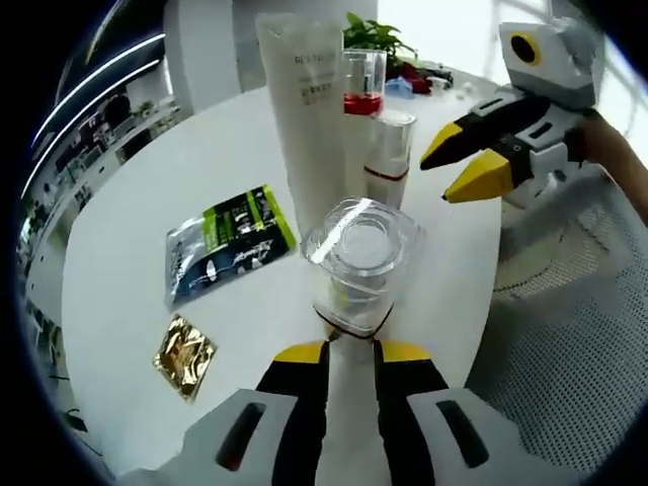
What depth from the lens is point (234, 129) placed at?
0.43 m

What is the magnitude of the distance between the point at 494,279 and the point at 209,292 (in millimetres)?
283

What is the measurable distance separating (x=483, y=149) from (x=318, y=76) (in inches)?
5.41

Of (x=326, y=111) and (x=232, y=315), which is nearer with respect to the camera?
(x=326, y=111)

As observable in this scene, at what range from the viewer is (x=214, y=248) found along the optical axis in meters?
0.20

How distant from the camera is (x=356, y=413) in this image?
119 mm

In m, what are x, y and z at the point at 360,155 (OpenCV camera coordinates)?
(0.011, -0.066, 0.140)

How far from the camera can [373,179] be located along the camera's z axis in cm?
14.5

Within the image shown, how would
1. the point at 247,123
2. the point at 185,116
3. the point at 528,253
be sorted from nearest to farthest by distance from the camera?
1. the point at 528,253
2. the point at 247,123
3. the point at 185,116

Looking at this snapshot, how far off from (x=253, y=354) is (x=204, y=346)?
0.05 metres

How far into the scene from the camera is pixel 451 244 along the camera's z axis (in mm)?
207

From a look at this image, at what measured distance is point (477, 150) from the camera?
135 millimetres

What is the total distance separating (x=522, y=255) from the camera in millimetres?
190

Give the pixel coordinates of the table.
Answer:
[132, 233]

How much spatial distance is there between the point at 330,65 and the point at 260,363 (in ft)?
0.66

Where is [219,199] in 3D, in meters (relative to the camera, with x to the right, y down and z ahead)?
(-0.172, -0.068, 0.252)

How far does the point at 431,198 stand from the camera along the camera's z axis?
0.25 meters

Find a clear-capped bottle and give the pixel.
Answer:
[356, 265]

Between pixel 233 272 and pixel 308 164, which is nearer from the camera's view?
pixel 308 164
